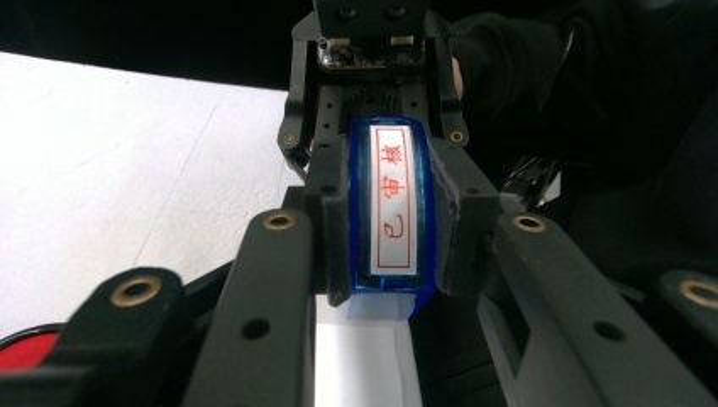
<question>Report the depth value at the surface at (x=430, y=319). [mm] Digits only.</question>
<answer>266</answer>
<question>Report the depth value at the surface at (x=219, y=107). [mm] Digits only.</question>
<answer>441</answer>
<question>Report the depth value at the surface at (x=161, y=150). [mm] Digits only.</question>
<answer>364</answer>
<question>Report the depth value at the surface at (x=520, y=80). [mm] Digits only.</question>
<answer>289</answer>
